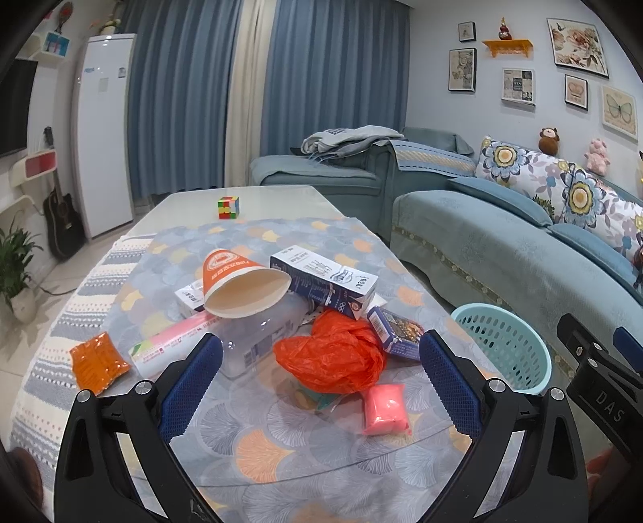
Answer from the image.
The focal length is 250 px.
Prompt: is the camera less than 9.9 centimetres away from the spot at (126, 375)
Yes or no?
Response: no

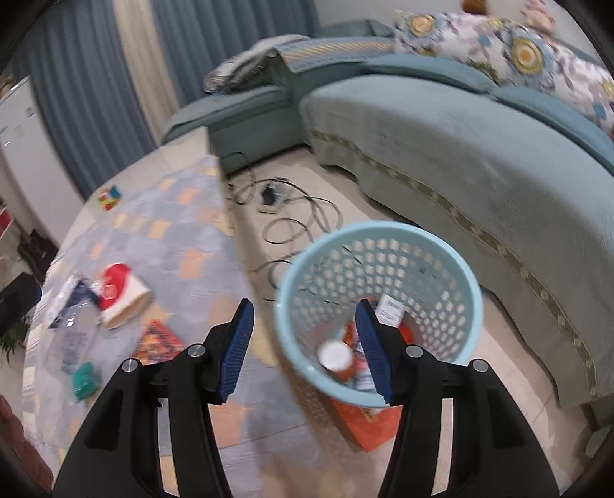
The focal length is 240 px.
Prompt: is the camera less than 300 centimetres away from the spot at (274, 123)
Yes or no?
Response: yes

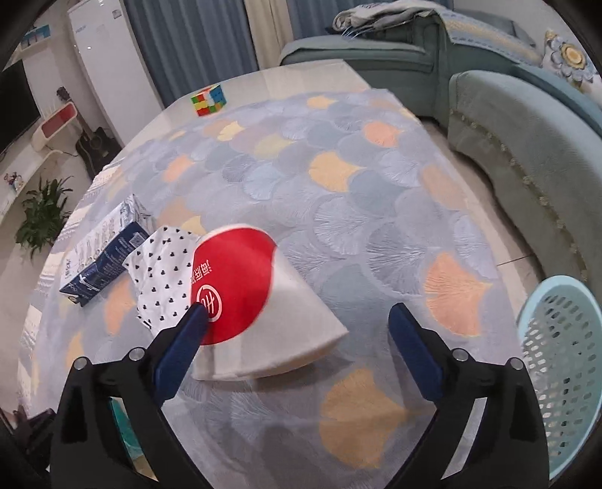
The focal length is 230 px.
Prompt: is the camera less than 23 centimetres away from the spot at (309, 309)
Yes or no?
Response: yes

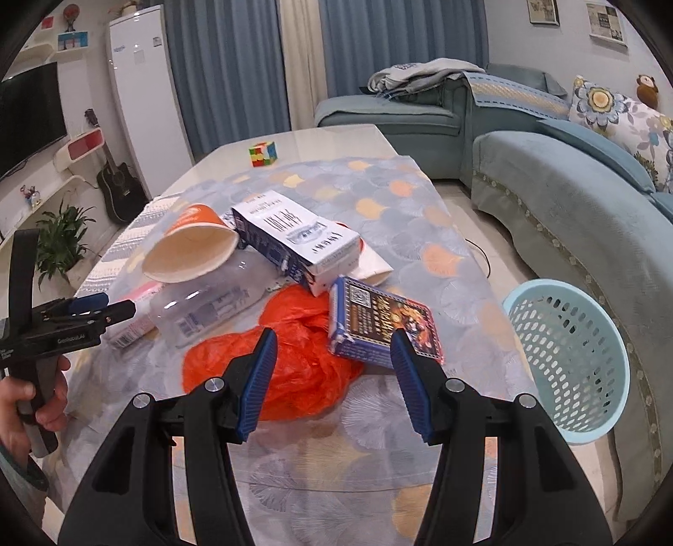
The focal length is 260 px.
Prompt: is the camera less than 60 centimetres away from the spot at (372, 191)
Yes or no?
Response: yes

